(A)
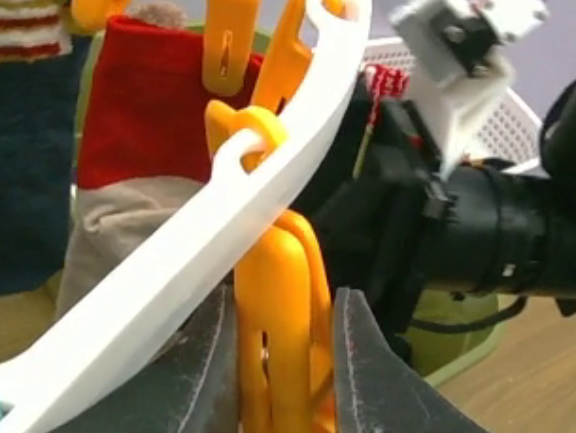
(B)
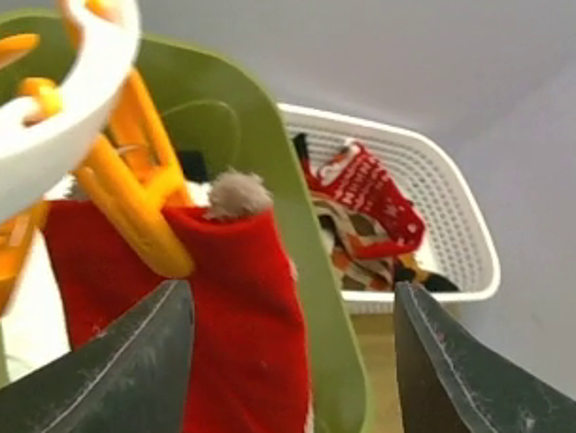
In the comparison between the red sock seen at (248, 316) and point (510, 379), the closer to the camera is point (510, 379).
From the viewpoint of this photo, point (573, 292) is 883 mm away.
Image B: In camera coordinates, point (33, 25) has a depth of 571 mm.
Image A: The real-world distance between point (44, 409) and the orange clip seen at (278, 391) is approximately 46 mm.
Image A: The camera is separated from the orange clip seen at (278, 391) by 132 mm.
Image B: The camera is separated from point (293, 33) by 764 mm.
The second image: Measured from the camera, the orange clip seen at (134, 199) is 187 mm away.
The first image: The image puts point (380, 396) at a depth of 89 mm.
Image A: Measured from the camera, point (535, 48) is 961 mm away.
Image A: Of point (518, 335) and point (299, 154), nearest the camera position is point (299, 154).
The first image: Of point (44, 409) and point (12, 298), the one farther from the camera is point (12, 298).
